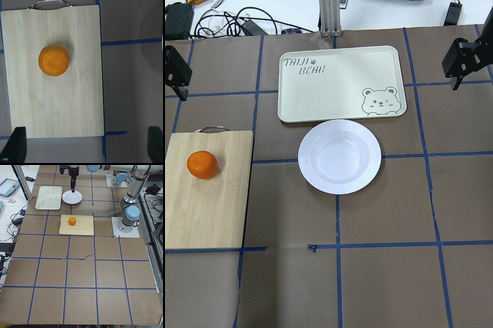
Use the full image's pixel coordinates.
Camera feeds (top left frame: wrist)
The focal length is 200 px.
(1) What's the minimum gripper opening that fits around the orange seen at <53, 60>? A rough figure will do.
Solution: 7 cm.
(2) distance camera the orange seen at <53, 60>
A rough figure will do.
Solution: 43 cm.
